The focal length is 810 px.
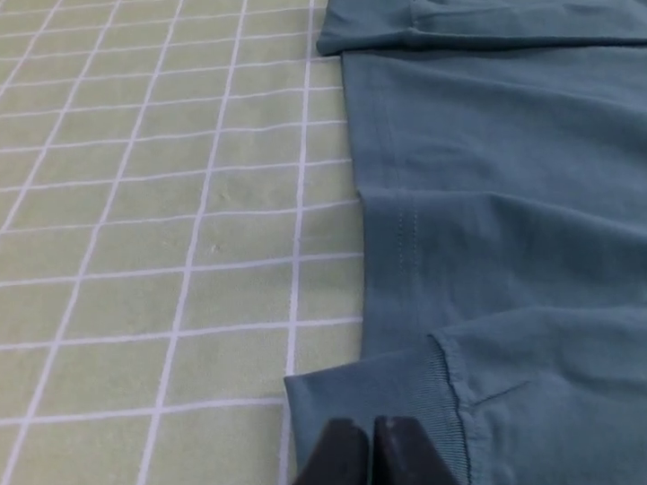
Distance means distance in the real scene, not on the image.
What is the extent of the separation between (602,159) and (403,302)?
13.5 centimetres

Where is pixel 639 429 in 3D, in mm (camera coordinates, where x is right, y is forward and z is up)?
(104, 263, -62)

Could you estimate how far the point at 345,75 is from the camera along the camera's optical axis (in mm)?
484

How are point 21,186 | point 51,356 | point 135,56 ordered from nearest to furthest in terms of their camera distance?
point 51,356 < point 21,186 < point 135,56

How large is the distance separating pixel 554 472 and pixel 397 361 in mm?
71

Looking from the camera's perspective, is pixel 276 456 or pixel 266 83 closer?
pixel 276 456

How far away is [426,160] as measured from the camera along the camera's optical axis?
15.87 inches

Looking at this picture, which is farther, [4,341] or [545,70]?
[545,70]

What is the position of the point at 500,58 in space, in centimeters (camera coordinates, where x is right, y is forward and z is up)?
(10.4, 47.9, 10.8)

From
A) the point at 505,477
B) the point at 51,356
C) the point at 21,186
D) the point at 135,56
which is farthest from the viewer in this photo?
the point at 135,56

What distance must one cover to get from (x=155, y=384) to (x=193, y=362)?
1.6 cm

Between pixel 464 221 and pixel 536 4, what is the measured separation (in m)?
0.225

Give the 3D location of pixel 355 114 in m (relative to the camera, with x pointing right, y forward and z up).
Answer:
(0.018, 0.447, 0.070)

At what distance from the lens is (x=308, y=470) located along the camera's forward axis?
0.096 meters

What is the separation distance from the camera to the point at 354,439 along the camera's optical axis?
0.105 m

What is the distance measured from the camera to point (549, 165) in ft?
1.270

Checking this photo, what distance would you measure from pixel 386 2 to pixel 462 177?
209 mm

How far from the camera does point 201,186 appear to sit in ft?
1.341

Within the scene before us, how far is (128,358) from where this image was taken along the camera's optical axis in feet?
1.046

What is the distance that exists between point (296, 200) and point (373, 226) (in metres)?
0.045

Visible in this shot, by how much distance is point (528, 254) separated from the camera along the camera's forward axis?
33.6cm

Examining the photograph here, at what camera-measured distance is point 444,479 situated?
0.094 m

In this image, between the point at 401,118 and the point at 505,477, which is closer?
the point at 505,477
